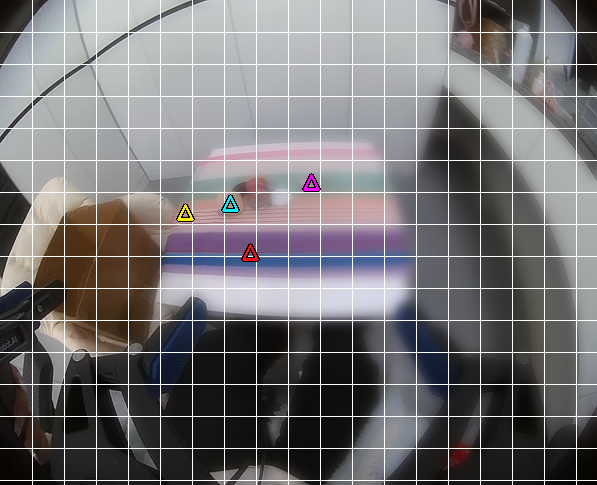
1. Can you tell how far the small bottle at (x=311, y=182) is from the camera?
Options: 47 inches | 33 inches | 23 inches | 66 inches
23 inches
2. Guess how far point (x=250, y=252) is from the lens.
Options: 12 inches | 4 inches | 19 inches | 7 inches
19 inches
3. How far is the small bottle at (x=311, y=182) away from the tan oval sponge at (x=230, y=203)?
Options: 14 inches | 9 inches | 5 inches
9 inches
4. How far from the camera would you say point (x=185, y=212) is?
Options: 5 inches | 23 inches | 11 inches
23 inches
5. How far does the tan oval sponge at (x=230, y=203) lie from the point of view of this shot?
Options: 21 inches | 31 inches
21 inches
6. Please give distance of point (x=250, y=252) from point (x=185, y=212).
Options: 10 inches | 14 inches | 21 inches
10 inches
